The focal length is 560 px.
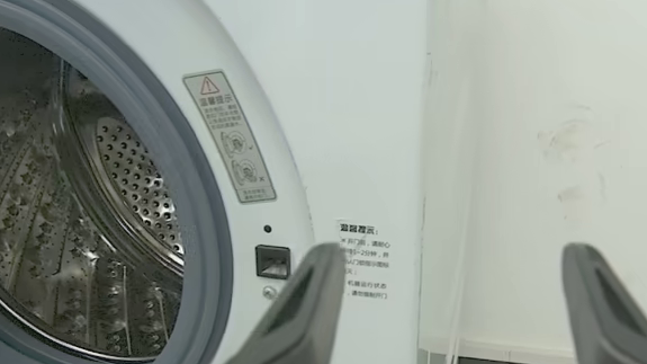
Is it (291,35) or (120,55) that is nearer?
(291,35)

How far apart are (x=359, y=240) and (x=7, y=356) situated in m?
0.383

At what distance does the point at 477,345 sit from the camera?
3.349ft

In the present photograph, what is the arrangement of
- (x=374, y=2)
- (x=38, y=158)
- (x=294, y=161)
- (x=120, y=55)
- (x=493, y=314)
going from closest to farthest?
(x=374, y=2), (x=294, y=161), (x=120, y=55), (x=38, y=158), (x=493, y=314)

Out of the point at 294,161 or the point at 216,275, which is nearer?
the point at 294,161

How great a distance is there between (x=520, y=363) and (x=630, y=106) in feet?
1.688

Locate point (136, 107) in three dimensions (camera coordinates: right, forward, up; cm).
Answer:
(-11.2, 37.4, 4.4)

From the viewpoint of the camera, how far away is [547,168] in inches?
35.80

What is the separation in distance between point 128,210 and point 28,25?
21.77 inches

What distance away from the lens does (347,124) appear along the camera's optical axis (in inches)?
12.46

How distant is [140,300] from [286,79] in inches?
23.25

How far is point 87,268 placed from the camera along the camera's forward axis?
2.706 feet

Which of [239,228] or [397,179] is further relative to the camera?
[239,228]

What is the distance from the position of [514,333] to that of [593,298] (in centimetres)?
100.1

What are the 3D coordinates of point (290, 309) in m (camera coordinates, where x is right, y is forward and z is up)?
(-0.006, 0.096, -0.022)

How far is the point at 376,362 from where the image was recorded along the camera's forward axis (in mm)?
351

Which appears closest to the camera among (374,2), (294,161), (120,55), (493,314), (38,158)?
(374,2)

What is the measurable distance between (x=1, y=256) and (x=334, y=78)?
61.0cm

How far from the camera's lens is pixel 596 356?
80mm

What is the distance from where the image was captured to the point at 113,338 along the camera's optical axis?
0.749 metres

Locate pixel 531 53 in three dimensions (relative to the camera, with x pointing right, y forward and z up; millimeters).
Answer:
(335, 878, 212)

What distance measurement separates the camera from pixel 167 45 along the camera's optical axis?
36.0 cm

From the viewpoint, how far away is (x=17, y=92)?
0.800 m
